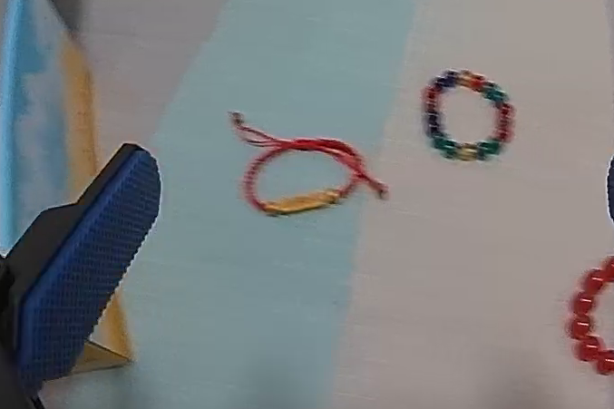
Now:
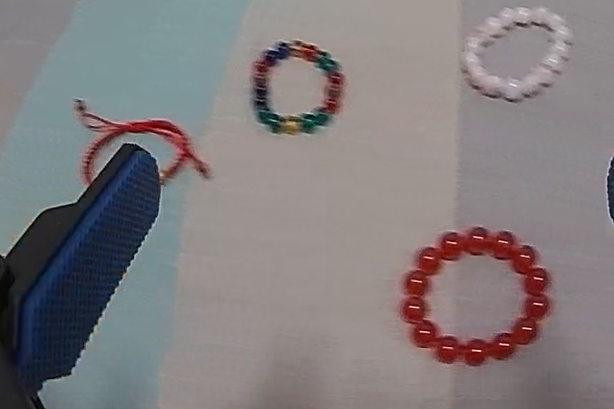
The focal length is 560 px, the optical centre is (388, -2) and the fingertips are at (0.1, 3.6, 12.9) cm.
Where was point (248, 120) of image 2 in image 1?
[422, 144]
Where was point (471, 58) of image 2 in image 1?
out of view
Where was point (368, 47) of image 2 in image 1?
[532, 81]
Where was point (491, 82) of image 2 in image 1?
out of view
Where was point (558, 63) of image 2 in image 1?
out of view
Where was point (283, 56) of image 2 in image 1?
[451, 84]
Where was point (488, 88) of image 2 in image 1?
out of view
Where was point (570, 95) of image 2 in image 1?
out of view
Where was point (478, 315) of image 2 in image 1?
out of view
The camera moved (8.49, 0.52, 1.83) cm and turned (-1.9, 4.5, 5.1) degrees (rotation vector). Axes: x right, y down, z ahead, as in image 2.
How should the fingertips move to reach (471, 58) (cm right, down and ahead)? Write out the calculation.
Match in image 1: out of view, so can't triangulate
Estimated depth ~ 33.9 cm
Right of the camera = (x - centre x) * depth / focal length = (471 - 388) * 33.9 / 560 = 5.0 cm
Down from the camera = (y - centre y) * depth / focal length = (58 - (-2)) * 33.9 / 560 = 3.6 cm
Offset = (right, down, depth) - fingertips = (5.0, 3.6, 33.9) - (0.1, 3.6, 12.9) = (4.9, 0.0, 21.0) cm
Between the fingers? no
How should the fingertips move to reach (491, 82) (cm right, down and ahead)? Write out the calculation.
Match in image 1: out of view, so can't triangulate
Estimated depth ~ 32.6 cm
Right of the camera ~ 6.1 cm
Down from the camera ~ 5.0 cm
Offset = (right, down, depth) - fingertips = (6.1, 5.0, 32.6) - (0.1, 3.6, 12.9) = (6.0, 1.4, 19.7) cm
Between the fingers? no
